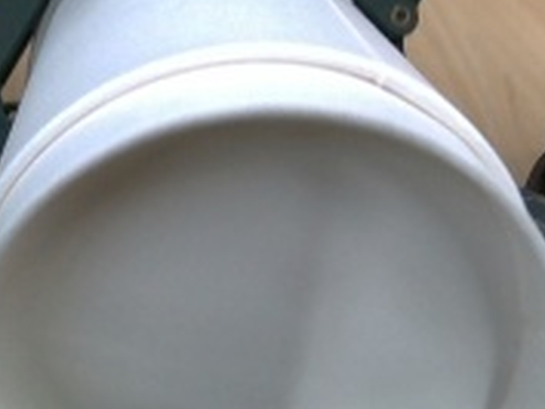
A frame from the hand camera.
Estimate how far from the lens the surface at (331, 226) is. It's 68 mm away.
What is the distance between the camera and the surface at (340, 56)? It's 66 mm away.
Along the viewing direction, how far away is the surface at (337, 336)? 73 mm from the camera.
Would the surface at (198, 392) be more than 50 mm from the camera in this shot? Yes.
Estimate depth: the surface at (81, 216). Its depth is about 63 mm.
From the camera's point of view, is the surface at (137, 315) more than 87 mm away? No.
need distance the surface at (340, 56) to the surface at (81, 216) ~29 mm
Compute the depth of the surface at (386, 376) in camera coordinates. Maybe 76 mm.
